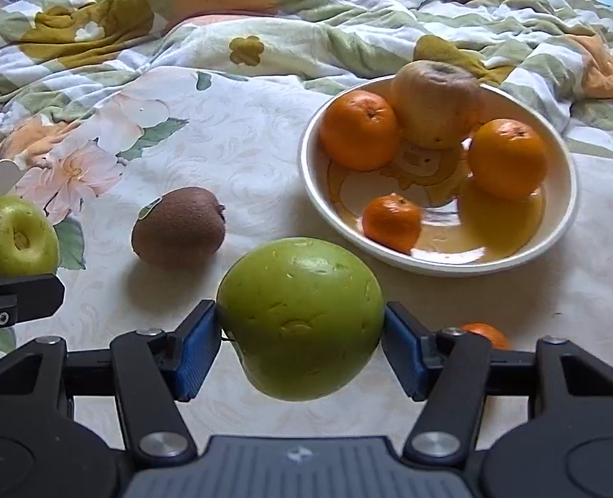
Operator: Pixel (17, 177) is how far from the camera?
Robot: around 13.5 in
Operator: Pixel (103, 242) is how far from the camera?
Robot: around 12.3 in
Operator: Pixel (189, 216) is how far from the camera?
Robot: around 10.7 in
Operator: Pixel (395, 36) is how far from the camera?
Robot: around 28.5 in
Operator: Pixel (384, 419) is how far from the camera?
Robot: around 9.0 in
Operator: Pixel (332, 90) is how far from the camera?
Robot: around 27.8 in
